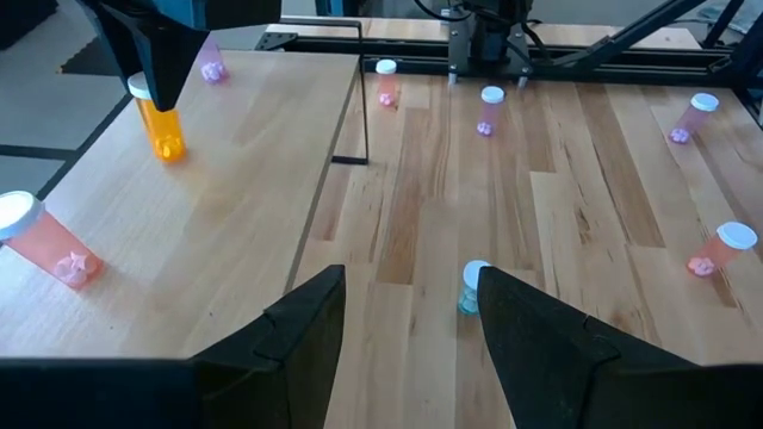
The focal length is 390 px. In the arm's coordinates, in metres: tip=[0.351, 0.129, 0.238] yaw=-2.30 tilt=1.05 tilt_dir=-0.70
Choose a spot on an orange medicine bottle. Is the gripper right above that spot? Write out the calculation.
Orange medicine bottle: pixel (161, 124)
Spot straight below the gripper: below the image
Offset right in the image ≈ -0.180 m
Offset up in the image ≈ 0.179 m
Image right, in the arm's axes = (cos(yaw), sin(yaw)) = (cos(-2.30), sin(-2.30)) = (-0.666, -0.746)
Image up, in the arm's axes = (-sin(yaw), cos(yaw)) = (0.746, -0.666)
Move = offset right * image right + offset up * image up = -0.180 * (-0.666, -0.746) + 0.179 * (0.746, -0.666) = (0.253, 0.015) m
Target = tip + move = (0.351, 0.129) + (0.253, 0.015) = (0.604, 0.144) m
Length of the move = sqrt(0.253^2 + 0.015^2) = 0.253 m
Lined up (within 0.02 m)? 0.253 >= 0.02, so no
